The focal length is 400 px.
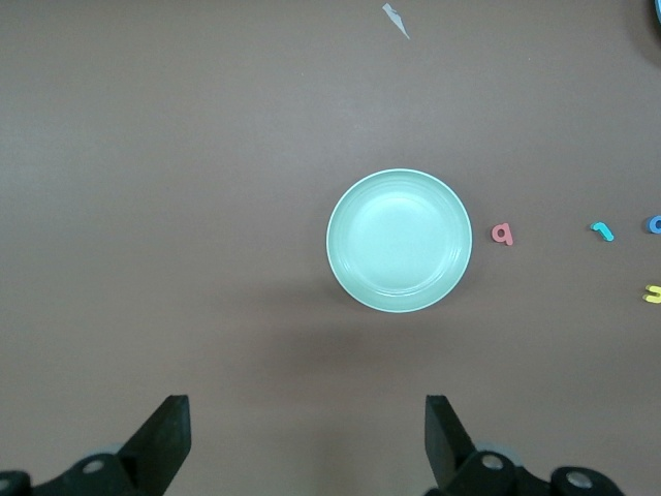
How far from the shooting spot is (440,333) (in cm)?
58.3

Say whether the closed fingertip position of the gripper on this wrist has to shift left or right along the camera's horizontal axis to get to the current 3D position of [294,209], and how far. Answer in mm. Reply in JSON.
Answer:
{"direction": "left", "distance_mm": 45}

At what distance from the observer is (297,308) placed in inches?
23.26

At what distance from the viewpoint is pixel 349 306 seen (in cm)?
58.5

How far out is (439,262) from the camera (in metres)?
0.559

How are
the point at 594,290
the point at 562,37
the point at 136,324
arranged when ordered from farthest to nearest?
the point at 136,324, the point at 594,290, the point at 562,37

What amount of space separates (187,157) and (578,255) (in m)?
0.569

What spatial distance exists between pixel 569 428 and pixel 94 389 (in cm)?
73.4

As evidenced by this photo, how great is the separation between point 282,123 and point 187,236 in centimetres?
21.3

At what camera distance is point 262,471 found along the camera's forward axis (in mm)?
633

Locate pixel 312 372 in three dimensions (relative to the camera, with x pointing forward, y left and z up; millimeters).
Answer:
(603, 32, -181)

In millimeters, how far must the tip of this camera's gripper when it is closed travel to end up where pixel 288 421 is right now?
498

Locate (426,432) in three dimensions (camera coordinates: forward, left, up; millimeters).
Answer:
(158, -37, -71)

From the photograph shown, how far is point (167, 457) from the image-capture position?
0.131 m

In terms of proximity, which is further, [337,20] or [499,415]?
[499,415]

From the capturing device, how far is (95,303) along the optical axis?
609mm

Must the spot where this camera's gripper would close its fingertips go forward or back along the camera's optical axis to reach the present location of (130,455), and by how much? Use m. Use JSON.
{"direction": "back", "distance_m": 0.050}

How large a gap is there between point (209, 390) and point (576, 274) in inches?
22.40

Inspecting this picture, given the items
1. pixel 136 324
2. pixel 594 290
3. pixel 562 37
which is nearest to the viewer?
pixel 562 37

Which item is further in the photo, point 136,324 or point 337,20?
point 136,324

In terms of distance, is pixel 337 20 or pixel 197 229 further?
pixel 197 229

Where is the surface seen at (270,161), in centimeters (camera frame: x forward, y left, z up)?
(56.3, 8.9, 12.8)

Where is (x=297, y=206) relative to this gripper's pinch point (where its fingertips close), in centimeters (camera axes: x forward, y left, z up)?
(40.5, 4.0, 12.8)

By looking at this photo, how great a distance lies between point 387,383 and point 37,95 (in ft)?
2.162

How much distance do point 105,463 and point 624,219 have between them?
2.114 feet

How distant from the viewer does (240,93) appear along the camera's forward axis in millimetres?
551

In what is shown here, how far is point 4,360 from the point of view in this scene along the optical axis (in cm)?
63.3
